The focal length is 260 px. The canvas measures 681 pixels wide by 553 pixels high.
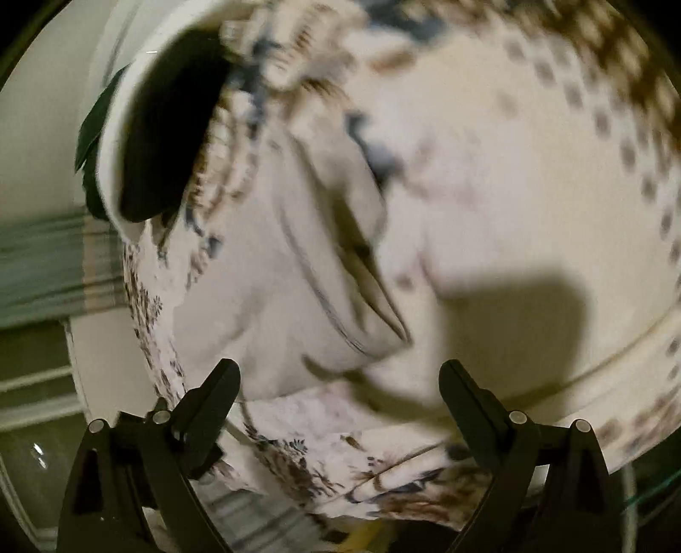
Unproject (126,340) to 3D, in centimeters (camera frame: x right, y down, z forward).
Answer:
(-140.5, 33.0, 129.5)

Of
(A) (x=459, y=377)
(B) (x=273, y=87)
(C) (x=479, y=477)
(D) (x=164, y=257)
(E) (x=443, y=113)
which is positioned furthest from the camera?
(D) (x=164, y=257)

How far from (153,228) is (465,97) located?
58.7 cm

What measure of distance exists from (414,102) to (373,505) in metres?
0.396

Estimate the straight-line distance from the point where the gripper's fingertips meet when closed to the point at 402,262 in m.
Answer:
0.068

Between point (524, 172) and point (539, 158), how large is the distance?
1.2 cm

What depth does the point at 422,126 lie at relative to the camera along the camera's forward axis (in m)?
0.124

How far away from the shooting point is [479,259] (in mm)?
122

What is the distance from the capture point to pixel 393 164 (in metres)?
0.142

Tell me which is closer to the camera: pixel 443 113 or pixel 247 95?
pixel 443 113

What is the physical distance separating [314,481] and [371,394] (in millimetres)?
256

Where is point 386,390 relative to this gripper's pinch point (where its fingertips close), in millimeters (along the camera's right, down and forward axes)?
(35, 38, 56)

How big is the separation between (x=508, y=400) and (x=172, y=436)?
0.166 m

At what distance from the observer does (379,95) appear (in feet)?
0.441

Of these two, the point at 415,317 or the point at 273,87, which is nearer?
the point at 415,317

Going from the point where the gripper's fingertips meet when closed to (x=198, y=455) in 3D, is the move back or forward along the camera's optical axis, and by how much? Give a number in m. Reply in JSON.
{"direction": "back", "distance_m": 0.065}

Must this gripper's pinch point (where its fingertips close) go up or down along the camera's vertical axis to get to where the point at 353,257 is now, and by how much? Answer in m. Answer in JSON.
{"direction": "up", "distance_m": 0.058}

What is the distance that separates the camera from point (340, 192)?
0.555 ft

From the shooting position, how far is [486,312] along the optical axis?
0.412 feet

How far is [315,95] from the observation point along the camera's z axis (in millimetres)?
163

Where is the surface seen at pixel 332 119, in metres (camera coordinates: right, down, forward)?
(-0.004, -0.124, 0.162)

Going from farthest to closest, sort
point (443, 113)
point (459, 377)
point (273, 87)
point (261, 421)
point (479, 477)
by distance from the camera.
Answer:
point (261, 421), point (273, 87), point (479, 477), point (443, 113), point (459, 377)

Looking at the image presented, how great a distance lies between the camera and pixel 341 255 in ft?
0.538

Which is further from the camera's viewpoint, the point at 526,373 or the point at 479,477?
the point at 479,477

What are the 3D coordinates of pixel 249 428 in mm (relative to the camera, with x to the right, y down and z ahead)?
(-151, 234, 384)

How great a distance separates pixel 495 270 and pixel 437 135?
0.080 metres

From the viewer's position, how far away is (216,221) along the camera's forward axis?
0.289 meters
